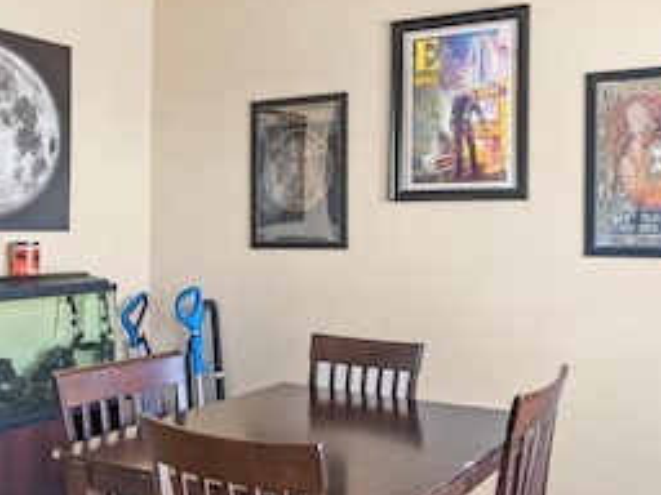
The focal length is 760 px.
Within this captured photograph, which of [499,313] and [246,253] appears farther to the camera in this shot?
[246,253]

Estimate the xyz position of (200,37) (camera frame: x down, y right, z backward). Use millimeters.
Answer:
(-1017, -610, -3743)

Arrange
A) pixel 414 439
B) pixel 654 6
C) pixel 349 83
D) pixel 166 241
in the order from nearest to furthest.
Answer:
pixel 414 439
pixel 654 6
pixel 349 83
pixel 166 241

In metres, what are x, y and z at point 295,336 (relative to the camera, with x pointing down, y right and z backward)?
(0.39, -0.14, -3.43)

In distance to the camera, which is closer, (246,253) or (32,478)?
(32,478)

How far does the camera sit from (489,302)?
2926 mm

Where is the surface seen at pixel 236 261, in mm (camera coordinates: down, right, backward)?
(63, -419, -3615)

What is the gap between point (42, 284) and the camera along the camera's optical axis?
122 inches

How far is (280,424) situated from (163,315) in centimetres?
183

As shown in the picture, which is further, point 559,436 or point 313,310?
point 313,310

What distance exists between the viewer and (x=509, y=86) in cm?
286

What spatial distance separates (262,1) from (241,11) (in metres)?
0.13

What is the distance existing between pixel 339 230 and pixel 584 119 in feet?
3.74

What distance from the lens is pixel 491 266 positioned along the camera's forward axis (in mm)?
2920

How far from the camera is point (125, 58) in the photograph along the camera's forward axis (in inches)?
149

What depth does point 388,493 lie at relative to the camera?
1569mm

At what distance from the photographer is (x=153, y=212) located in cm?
391

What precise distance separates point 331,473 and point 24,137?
7.53 feet

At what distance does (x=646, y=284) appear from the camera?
260 centimetres

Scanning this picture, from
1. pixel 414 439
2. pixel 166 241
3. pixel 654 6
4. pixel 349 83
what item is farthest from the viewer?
pixel 166 241

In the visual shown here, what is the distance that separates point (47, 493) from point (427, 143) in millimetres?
1984

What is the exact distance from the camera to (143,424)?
155 cm

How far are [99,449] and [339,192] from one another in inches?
65.7
